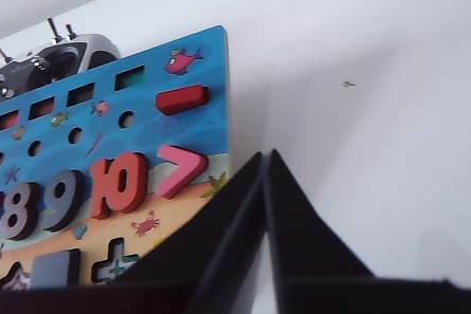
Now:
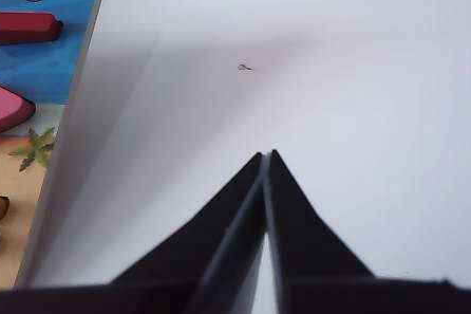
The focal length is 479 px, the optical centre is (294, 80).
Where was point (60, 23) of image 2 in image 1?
[206, 88]
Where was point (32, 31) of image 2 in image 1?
[190, 101]
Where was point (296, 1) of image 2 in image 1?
[380, 9]
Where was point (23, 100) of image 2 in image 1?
[199, 155]
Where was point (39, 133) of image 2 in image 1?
[216, 178]
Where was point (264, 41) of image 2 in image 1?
[360, 55]
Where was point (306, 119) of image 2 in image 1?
[412, 123]
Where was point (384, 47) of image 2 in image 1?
[469, 39]
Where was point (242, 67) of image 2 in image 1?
[346, 84]
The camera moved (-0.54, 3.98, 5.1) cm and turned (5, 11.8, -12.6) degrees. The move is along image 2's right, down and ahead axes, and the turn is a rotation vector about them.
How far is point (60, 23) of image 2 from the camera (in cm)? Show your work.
Match in image 1: (206, 88)
Lens distortion: small
Corrected for the turn = (206, 88) rotated by (-5, -11.8, 12.6) degrees = (94, 100)
Shift in y = 100 − 23 = 77 px
Pixels from centre = 100 − 80 = 20 px
Depth = (focal length × move down − pixels from centre × move ahead) / shift = (479 × 3.98 − 20 × 5.1) / 77 = (1906.42 − 102) / 77 = 1804.42 / 77 = 23.4 cm
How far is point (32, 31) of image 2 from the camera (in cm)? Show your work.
Match in image 1: (190, 101)
Lens distortion: small
Corrected for the turn = (190, 101) rotated by (-5, -11.8, 12.6) degrees = (73, 109)
Shift in y = 109 − 31 = 78 px
Pixels from centre = 109 − 80 = 29 px
Depth = (focal length × move down − pixels from centre × move ahead) / shift = (479 × 3.98 − 29 × 5.1) / 78 = (1906.42 − 147.9) / 78 = 1758.52 / 78 = 22.5 cm
